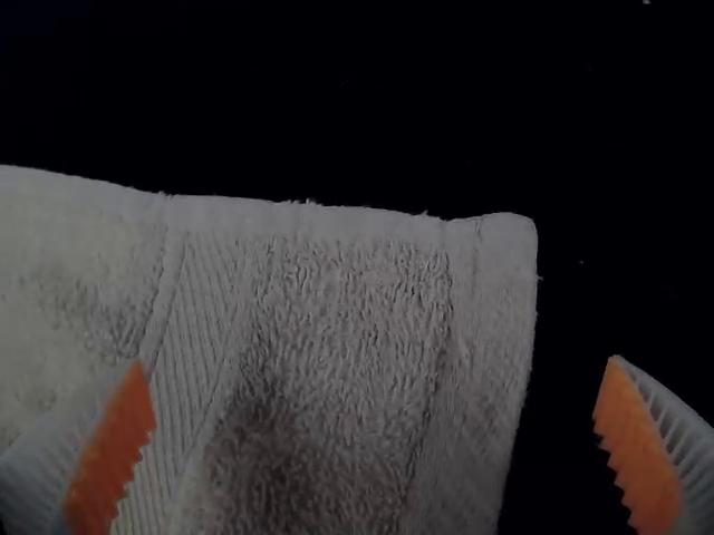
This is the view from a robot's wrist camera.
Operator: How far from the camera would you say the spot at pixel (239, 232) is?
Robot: About 147 millimetres from the camera.
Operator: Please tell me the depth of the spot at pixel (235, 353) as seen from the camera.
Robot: About 137 millimetres.
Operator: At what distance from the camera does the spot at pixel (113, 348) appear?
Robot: 146 millimetres from the camera.
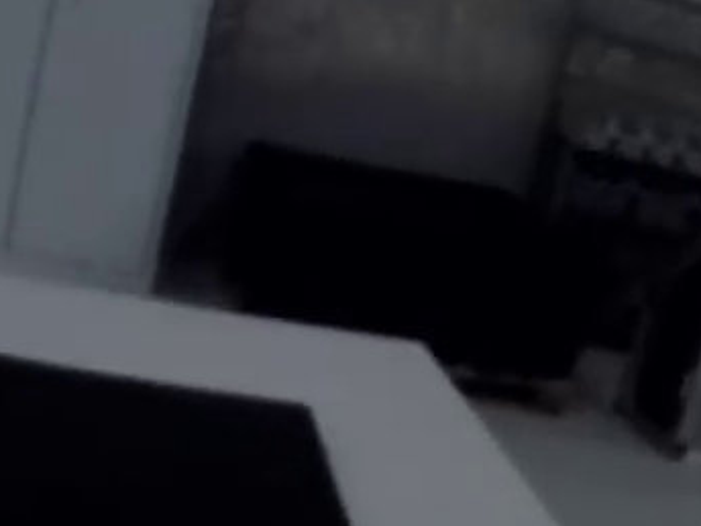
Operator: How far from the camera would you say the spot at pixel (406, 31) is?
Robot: About 4010 millimetres from the camera.
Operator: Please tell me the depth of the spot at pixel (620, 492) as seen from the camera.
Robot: About 3094 millimetres.
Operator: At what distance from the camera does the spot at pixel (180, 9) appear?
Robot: 3404 millimetres from the camera.
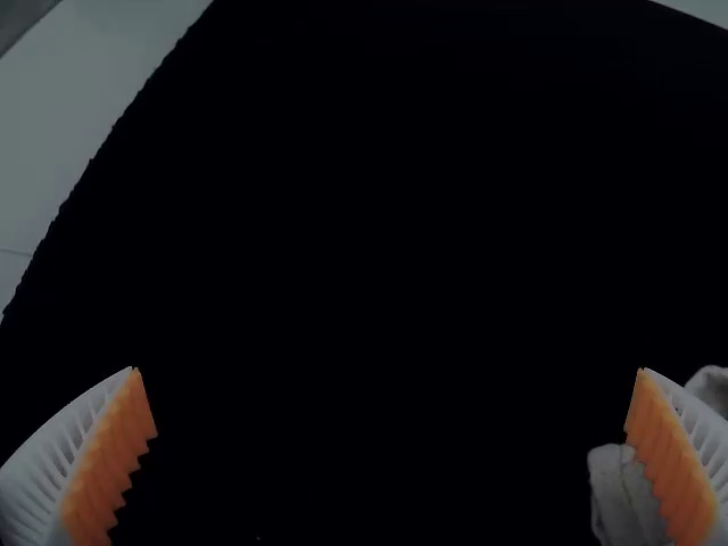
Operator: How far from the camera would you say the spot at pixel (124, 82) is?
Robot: About 411 millimetres from the camera.
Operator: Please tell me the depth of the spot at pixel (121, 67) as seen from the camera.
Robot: About 427 millimetres.
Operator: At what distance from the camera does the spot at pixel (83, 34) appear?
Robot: 468 millimetres from the camera.
